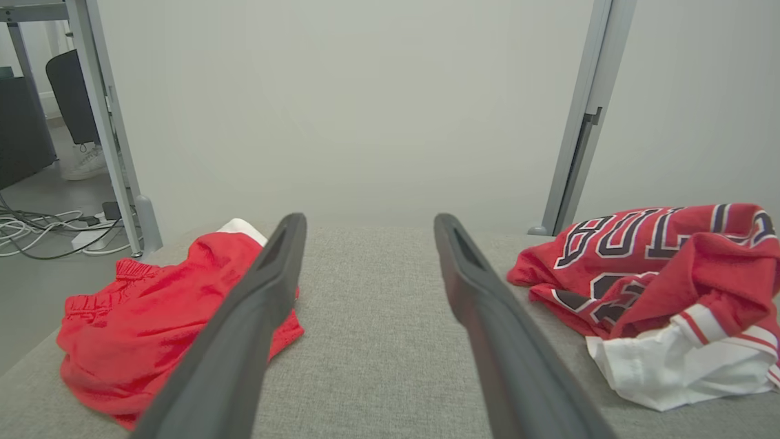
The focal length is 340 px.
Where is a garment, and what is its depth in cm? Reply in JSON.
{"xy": [660, 280], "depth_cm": 21.6}
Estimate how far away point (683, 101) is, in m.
0.616
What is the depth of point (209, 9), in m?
0.648
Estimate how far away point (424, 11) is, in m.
0.609
